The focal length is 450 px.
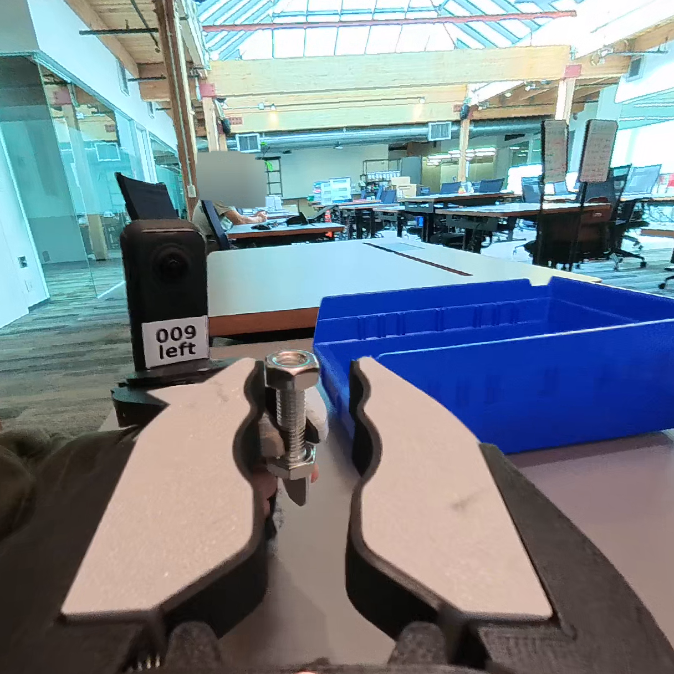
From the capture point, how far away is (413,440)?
94mm

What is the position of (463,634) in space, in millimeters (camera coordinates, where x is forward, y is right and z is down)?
(60, 17, 42)

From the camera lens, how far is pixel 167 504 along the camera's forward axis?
7.4 cm

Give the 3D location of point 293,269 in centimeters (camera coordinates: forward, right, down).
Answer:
(114.3, -11.8, -16.0)

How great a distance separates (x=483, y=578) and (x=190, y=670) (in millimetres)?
43

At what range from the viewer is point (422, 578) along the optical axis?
64 mm

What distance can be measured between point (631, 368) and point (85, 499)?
0.39 meters

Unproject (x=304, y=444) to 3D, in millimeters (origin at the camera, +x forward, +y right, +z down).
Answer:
(153, -13, 39)

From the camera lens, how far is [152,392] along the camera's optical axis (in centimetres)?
20.1

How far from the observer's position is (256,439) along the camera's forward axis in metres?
0.10

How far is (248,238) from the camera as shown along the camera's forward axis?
9.754ft

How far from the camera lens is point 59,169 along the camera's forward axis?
4.83m

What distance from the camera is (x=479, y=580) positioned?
65 mm

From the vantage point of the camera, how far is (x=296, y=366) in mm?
137
